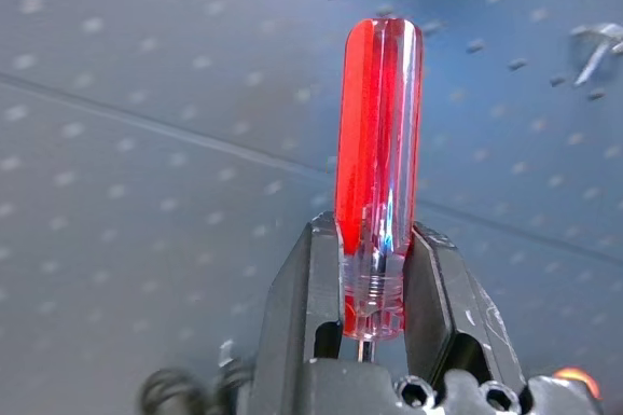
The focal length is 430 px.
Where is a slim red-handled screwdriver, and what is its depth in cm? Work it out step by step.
Position in the image: (378, 165)
Endpoints: (367, 342), (386, 18)
Span in the image = √((386 − 367)² + (342 − 18)²) = 325 px
True span ≈ 8.8 cm
Depth = focal length × true span / span in the image = 430 × 8.8 / 325 = 11.6 cm
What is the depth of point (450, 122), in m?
0.217
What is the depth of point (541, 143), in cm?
22.4
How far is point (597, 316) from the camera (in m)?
0.252
